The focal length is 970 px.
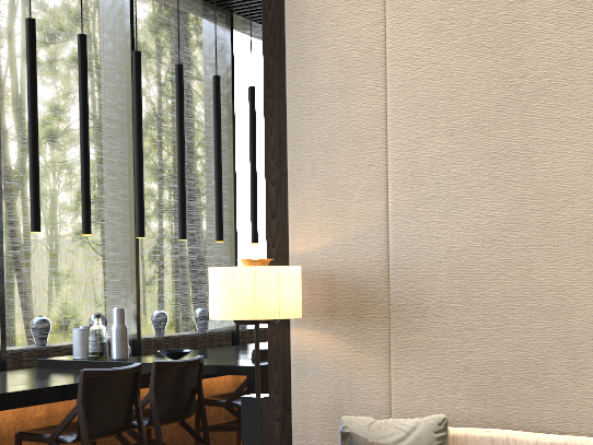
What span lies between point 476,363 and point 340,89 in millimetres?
1276

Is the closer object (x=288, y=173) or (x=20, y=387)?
(x=288, y=173)

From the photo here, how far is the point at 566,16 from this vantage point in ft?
11.9

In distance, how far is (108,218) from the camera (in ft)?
27.0

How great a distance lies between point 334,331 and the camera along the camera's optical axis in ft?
13.4

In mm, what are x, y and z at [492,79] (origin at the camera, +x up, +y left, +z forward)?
(549, -757, 3767)

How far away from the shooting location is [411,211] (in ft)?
12.8

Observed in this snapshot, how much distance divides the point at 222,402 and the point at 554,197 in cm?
341

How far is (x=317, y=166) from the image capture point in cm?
415

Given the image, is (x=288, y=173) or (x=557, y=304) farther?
(x=288, y=173)

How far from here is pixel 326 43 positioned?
4.15m

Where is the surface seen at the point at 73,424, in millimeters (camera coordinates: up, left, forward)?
(-1143, 1257, 5440)

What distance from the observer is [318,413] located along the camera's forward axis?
409 cm

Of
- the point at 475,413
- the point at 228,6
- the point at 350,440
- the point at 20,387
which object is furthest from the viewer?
the point at 228,6

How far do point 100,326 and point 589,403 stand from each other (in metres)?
3.84

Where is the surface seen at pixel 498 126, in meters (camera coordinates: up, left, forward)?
(0.37, -0.78, 3.74)

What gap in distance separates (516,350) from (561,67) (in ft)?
3.52

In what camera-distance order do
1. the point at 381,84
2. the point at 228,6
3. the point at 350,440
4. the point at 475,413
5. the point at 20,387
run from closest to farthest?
1. the point at 350,440
2. the point at 475,413
3. the point at 381,84
4. the point at 20,387
5. the point at 228,6

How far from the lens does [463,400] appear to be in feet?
12.3

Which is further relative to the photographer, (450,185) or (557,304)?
(450,185)

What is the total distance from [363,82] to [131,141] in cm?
471

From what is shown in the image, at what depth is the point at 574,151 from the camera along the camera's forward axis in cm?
359

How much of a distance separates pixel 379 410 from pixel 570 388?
31.8 inches
